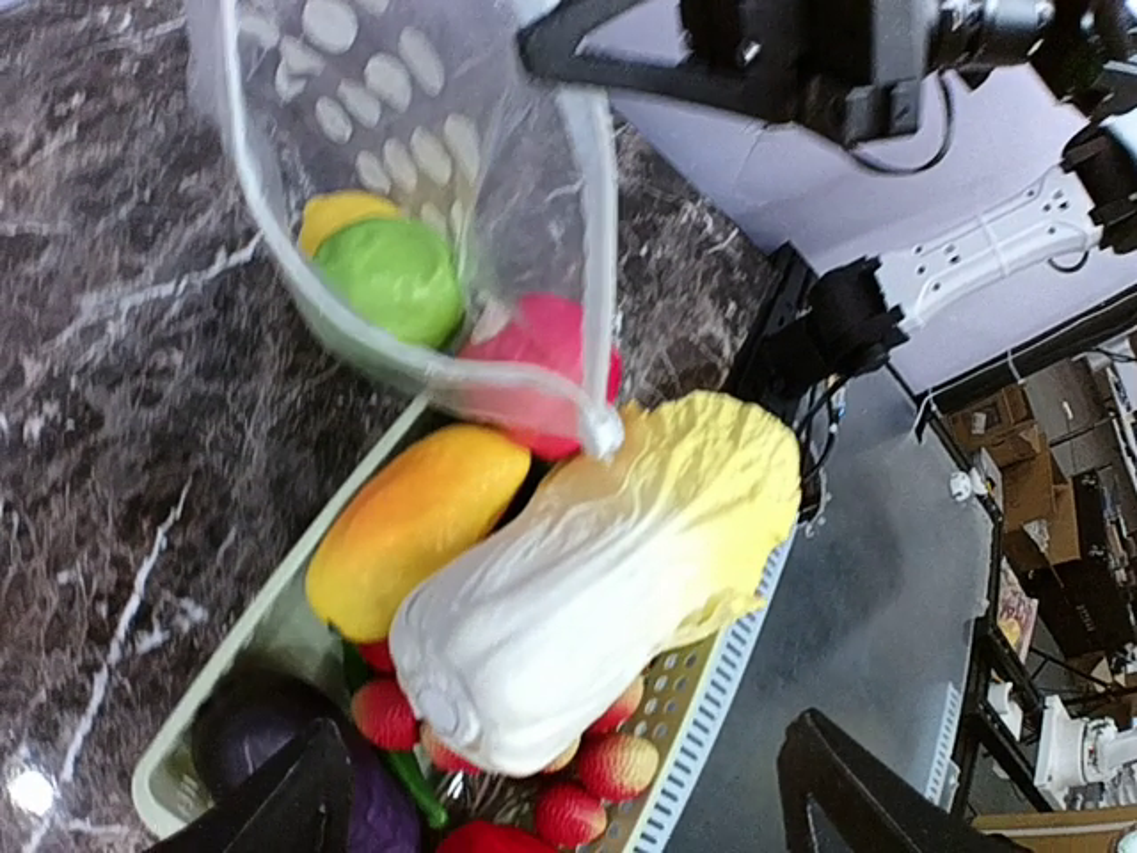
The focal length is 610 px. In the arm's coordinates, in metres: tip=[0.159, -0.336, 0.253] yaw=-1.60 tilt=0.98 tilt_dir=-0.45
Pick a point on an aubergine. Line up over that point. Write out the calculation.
Aubergine: pixel (258, 709)
Going straight down, the gripper lands at: (327, 705)
Offset right in the picture: about -0.041 m
Offset up in the picture: about -0.002 m
Picture right, in the arm's axes = (cos(yaw), sin(yaw)) = (cos(-1.60), sin(-1.60)) = (-0.029, -1.000)
Picture up, in the arm's axes = (-sin(yaw), cos(yaw)) = (1.000, -0.029)
Move = offset right * picture right + offset up * picture up = -0.041 * (-0.029, -1.000) + (-0.002) * (1.000, -0.029) = (-0.001, 0.041) m
New position = tip + move = (0.159, -0.336) + (-0.001, 0.041) = (0.158, -0.295) m
Length of the move = sqrt((-0.001)^2 + 0.041^2) = 0.041 m
Lined up to begin with (within 0.02 m)? 0.041 >= 0.02, so no
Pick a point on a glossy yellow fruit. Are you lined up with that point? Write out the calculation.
Glossy yellow fruit: pixel (445, 493)
Going straight down, the gripper lands at: (327, 705)
Offset right in the picture: about 0.022 m
Offset up in the picture: about 0.090 m
Picture right, in the arm's axes = (cos(yaw), sin(yaw)) = (cos(-1.60), sin(-1.60)) = (-0.029, -1.000)
Picture up, in the arm's axes = (-sin(yaw), cos(yaw)) = (1.000, -0.029)
Move = offset right * picture right + offset up * picture up = 0.022 * (-0.029, -1.000) + 0.090 * (1.000, -0.029) = (0.089, -0.025) m
New position = tip + move = (0.159, -0.336) + (0.089, -0.025) = (0.248, -0.361) m
Length of the move = sqrt(0.089^2 + (-0.025)^2) = 0.092 m
Lined up (within 0.02 m)? 0.092 >= 0.02, so no
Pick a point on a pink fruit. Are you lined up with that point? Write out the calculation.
Pink fruit: pixel (617, 765)
Going straight down, the gripper lands at: (327, 705)
Offset right in the picture: about 0.119 m
Offset up in the picture: about -0.025 m
Picture right, in the arm's axes = (cos(yaw), sin(yaw)) = (cos(-1.60), sin(-1.60)) = (-0.029, -1.000)
Picture up, in the arm's axes = (-sin(yaw), cos(yaw)) = (1.000, -0.029)
Move = offset right * picture right + offset up * picture up = 0.119 * (-0.029, -1.000) + (-0.025) * (1.000, -0.029) = (-0.028, -0.118) m
New position = tip + move = (0.159, -0.336) + (-0.028, -0.118) = (0.131, -0.454) m
Length of the move = sqrt((-0.028)^2 + (-0.118)^2) = 0.121 m
Lined up (within 0.02 m)? 0.121 >= 0.02, so no
